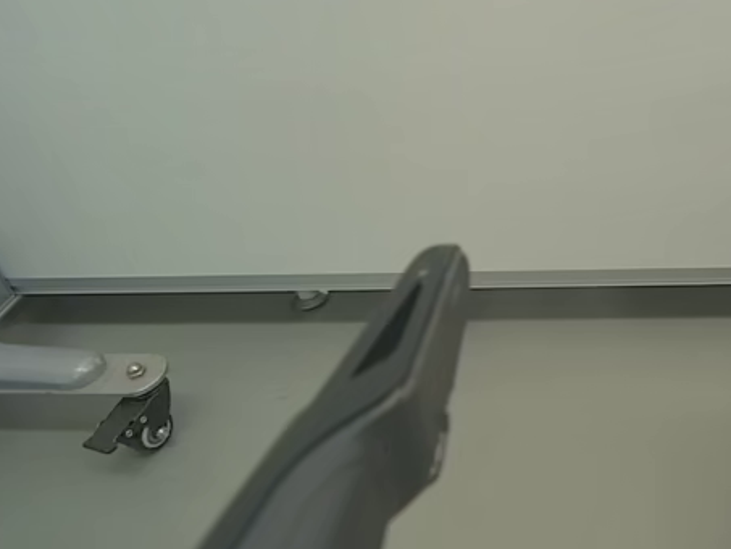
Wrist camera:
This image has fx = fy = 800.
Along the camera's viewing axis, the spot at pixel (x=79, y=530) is 29.9 inches out.
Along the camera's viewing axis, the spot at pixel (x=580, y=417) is 27.4 inches out.
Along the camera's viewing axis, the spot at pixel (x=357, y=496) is 3.2 inches out.
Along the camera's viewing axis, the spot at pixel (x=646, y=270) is 27.8 inches out.
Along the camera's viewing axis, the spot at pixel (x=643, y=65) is 23.0 inches out.
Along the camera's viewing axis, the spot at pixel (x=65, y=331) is 38.7 inches out.
